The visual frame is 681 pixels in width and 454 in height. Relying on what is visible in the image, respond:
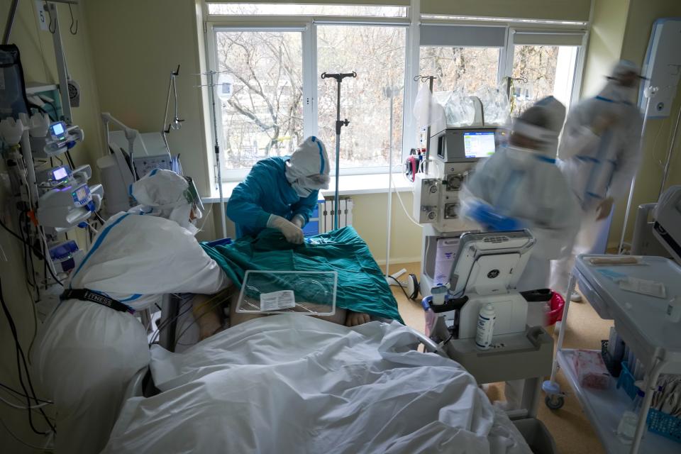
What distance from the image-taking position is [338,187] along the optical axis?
129 inches

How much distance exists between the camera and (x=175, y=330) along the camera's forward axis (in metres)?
1.99

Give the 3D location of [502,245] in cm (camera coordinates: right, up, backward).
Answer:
(61, -7, -179)

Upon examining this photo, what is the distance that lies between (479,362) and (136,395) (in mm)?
1200

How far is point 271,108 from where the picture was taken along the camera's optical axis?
3768 millimetres

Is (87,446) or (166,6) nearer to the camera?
(87,446)

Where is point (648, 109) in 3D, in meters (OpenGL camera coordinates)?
(2.15, 0.82, -3.33)

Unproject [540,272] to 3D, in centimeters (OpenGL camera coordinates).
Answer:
(109, -25, -260)

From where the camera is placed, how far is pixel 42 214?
6.08ft

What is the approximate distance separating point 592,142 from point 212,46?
2.65 m

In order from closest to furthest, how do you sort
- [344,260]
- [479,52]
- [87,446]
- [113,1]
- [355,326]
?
[87,446] < [355,326] < [344,260] < [113,1] < [479,52]

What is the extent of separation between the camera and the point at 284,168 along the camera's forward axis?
277cm

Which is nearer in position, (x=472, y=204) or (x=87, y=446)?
(x=87, y=446)

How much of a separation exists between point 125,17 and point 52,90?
3.50 ft

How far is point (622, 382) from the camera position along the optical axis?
92.4 inches

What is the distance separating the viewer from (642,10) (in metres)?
3.67

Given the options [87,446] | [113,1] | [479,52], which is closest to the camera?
[87,446]

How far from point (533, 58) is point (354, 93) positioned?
62.9 inches

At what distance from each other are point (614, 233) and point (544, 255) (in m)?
2.56

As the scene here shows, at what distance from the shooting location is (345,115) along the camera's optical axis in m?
3.87

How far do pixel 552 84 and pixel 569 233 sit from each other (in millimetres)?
2763

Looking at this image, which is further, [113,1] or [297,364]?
[113,1]

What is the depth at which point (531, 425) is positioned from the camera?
1.73m
